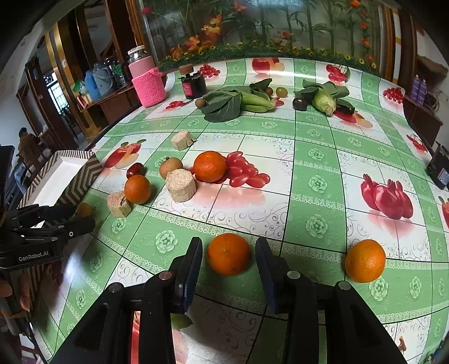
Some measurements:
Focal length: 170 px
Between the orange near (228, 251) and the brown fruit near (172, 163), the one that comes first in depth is the orange.
